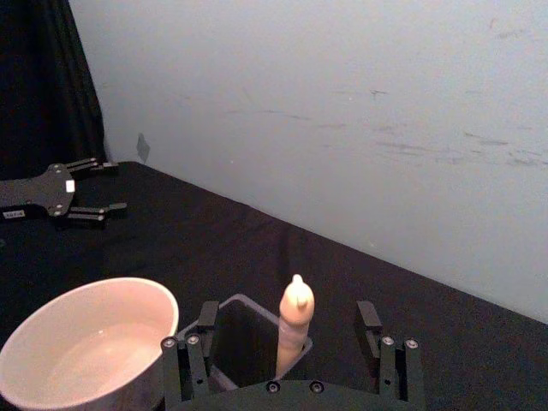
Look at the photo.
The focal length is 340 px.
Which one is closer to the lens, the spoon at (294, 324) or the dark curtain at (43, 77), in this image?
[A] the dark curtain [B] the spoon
B
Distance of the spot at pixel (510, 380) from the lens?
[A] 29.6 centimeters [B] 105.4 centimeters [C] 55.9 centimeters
A
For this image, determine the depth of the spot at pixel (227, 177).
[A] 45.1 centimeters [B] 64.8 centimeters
B
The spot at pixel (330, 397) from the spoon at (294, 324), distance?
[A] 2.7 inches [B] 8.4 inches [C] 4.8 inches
A
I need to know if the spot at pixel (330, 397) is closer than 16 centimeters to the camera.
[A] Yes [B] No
A
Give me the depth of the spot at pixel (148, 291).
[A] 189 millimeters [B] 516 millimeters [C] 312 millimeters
C
